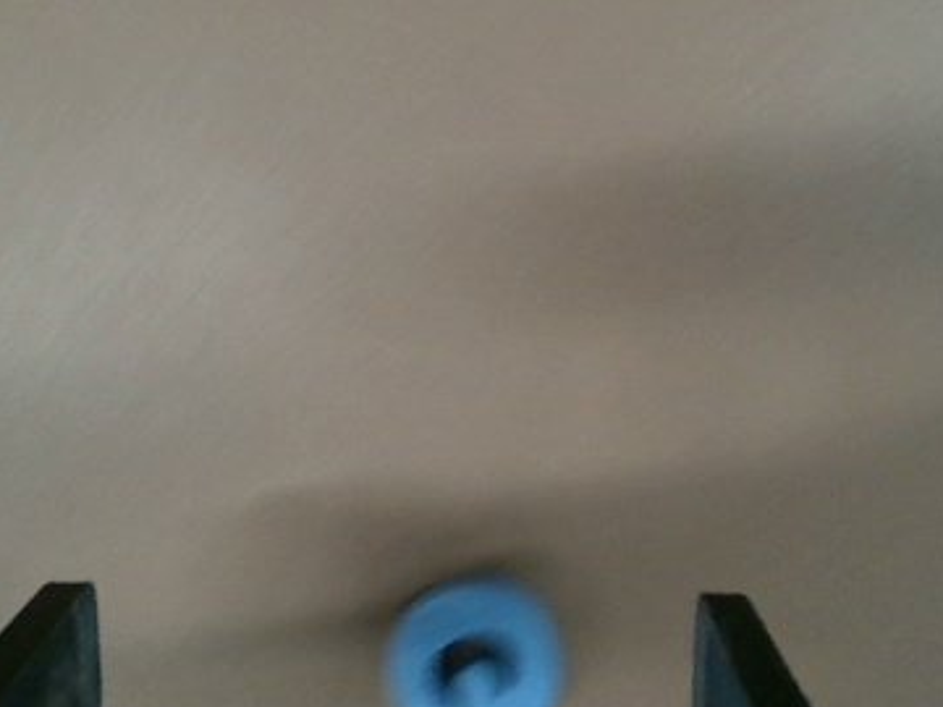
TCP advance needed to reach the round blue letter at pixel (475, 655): 3.6 cm.
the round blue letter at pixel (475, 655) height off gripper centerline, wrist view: Down 2.1 cm.
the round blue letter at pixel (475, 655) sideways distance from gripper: Right 1.3 cm.
